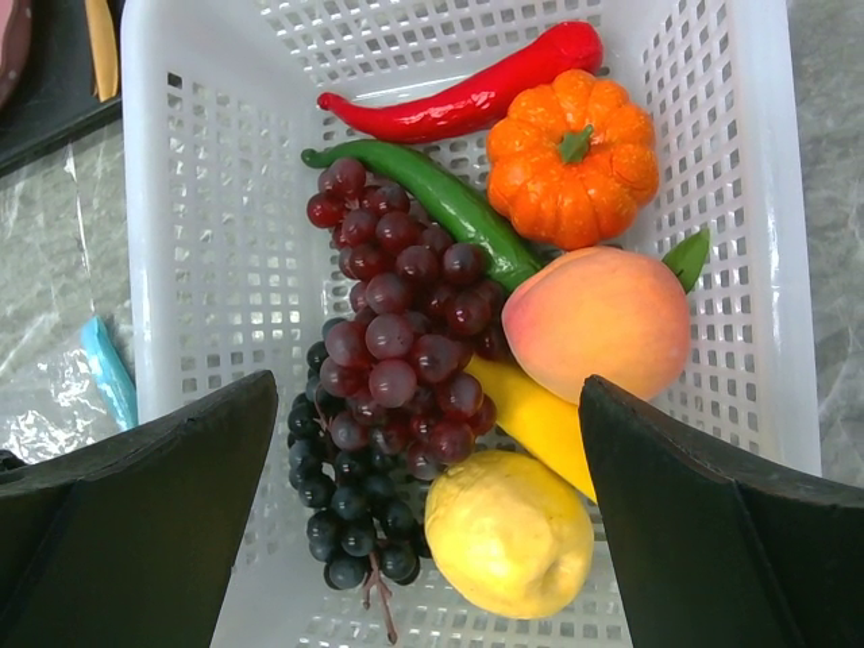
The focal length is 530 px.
[request] aim check on the red chili near (469, 107), tolerance 2 inches
Answer yes or no.
[reply] yes
[request] In this picture, the lemon near (508, 525) is left of the gripper or right?
[reply] right
[request] In order to align with the orange pumpkin near (574, 174), should the arm translate left or right?
[reply] right
[request] Looking at the image, is the white basket near (238, 282) situated on the gripper's left or right?
[reply] left
[request] What is the forward (approach-axis) distance from the jaw tips to the red chili near (469, 107) in inches?
[reply] 6.9 inches
[request] how far is the white basket near (238, 282) in front of gripper along the direction its pointing
(in inches)
[reply] 4.3 inches
